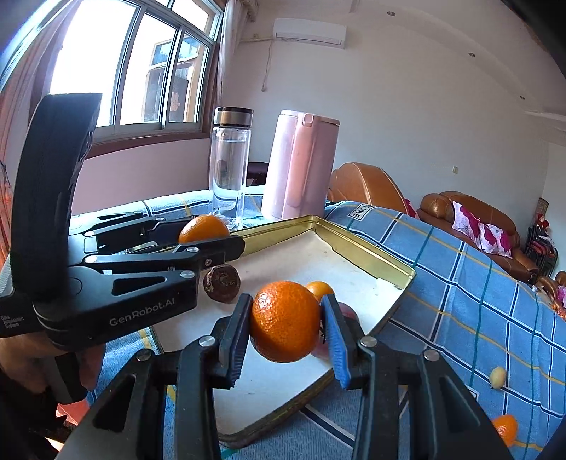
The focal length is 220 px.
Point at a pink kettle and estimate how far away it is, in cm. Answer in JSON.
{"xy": [303, 150], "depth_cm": 31.0}
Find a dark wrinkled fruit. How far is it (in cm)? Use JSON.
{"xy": [221, 283], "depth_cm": 21.3}
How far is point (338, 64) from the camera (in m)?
1.729
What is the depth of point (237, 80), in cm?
192.7
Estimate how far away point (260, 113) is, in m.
2.118
